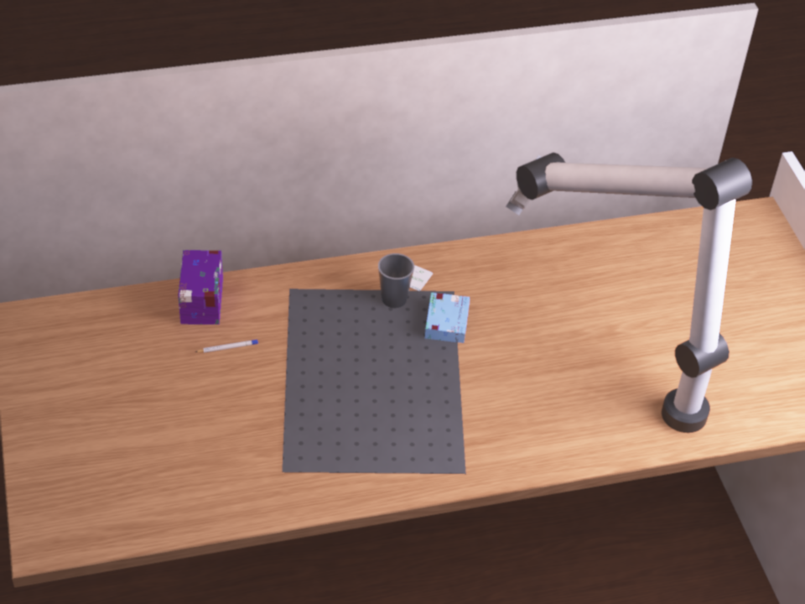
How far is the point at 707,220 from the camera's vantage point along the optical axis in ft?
7.512

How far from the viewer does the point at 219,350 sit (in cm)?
264.9

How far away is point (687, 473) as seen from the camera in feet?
11.393

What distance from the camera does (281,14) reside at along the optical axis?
15.131ft

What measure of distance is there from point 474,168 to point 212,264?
681 mm

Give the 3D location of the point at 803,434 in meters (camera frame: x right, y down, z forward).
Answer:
(0.686, 0.226, 2.582)

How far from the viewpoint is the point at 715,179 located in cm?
222.7

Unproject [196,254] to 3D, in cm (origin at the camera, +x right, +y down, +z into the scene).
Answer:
(-36.9, -8.5, 270.7)

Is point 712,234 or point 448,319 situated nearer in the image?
point 712,234

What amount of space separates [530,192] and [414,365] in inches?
15.35

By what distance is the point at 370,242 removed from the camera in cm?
320.3

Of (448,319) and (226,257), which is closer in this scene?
(448,319)

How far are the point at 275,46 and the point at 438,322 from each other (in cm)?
203.5

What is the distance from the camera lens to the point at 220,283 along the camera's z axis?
8.842 feet

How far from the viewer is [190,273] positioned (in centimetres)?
267.4

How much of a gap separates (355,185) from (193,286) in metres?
0.545

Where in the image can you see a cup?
(395, 278)

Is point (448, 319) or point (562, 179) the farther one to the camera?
point (448, 319)
